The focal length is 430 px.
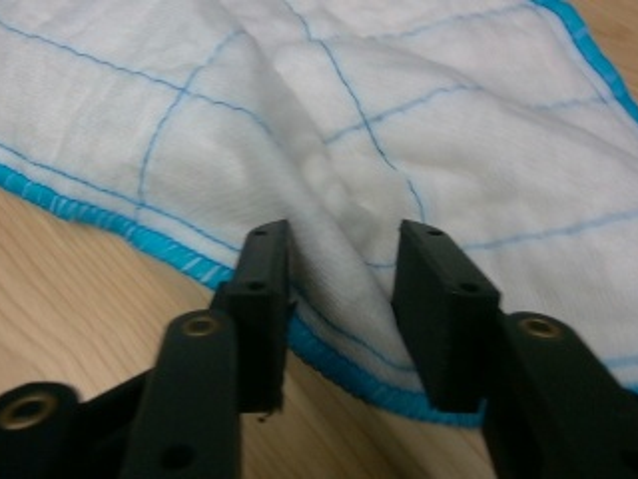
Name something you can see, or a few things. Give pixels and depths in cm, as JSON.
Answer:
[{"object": "cloth", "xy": [347, 128], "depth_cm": 12.6}]

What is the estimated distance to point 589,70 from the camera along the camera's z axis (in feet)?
0.461

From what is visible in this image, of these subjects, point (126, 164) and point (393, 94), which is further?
point (393, 94)

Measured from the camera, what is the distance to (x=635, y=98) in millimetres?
147

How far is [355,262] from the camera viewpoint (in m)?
0.093

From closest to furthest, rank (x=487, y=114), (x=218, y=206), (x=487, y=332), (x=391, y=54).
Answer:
(x=487, y=332), (x=218, y=206), (x=487, y=114), (x=391, y=54)

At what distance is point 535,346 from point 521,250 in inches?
1.68

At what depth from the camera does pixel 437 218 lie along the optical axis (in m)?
0.109

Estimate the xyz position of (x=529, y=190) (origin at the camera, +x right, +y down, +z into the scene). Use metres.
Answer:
(0.050, -0.012, 0.106)

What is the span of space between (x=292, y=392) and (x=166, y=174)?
6.0cm

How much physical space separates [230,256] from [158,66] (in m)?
0.062

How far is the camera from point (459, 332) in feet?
0.230

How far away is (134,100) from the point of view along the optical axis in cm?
11.5

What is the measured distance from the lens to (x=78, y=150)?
0.369ft

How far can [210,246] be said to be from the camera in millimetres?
100

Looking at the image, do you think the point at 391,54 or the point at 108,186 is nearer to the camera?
the point at 108,186

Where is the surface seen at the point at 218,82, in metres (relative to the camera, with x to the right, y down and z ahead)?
(-0.027, -0.042, 0.116)

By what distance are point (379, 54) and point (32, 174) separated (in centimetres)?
10.9
